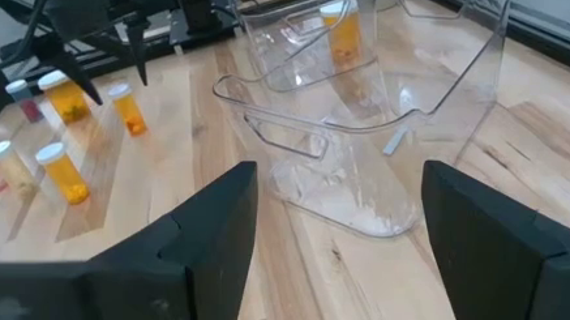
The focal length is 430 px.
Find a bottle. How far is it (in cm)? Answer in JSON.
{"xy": [52, 158], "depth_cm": 39.7}
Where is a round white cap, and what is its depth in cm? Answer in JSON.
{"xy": [47, 81], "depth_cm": 55.6}
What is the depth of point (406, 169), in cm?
28.6
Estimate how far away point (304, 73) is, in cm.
53.5
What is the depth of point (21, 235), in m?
0.396
